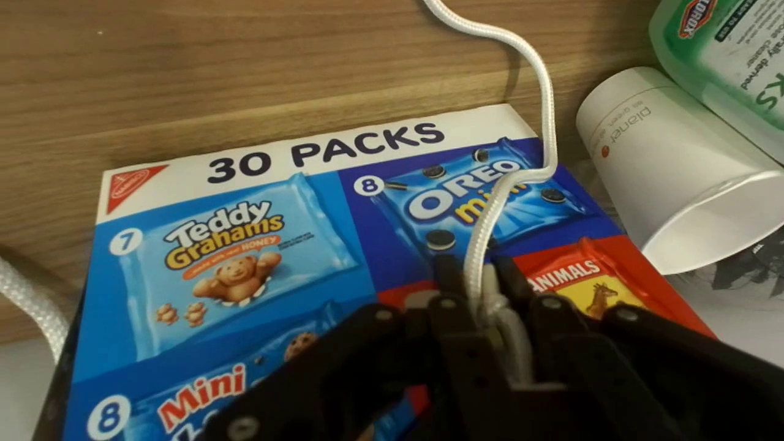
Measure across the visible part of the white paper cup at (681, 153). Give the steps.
Physical size: about 12.4 cm
Edges: (640, 67), (731, 254)
Apparent size = sqrt((731 - 640)^2 + (254 - 67)^2) = 208 px
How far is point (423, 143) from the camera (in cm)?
24.1
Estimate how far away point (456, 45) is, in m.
0.247
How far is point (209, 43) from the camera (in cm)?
21.4
